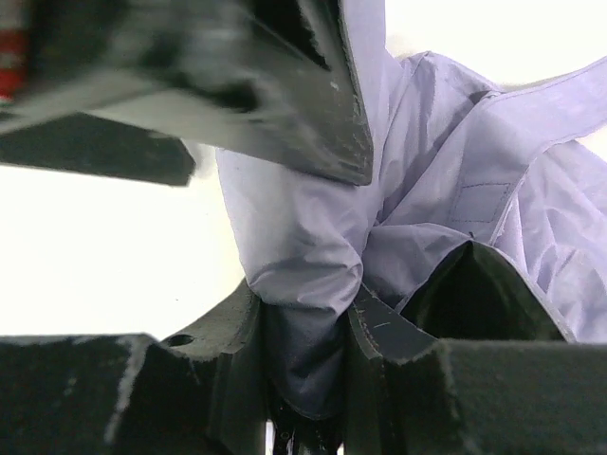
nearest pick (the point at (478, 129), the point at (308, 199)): point at (308, 199)
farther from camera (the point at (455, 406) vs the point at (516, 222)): point at (516, 222)
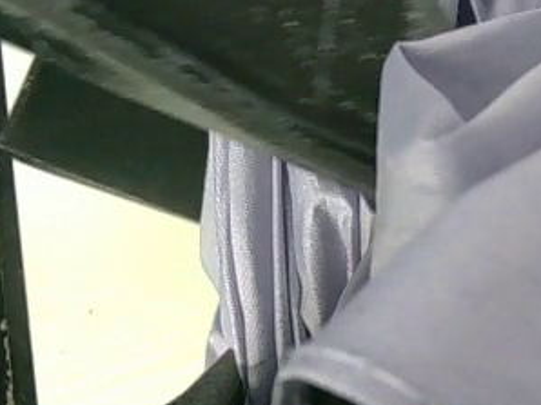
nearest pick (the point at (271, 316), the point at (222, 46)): point at (222, 46)
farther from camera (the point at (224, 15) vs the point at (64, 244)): point at (64, 244)
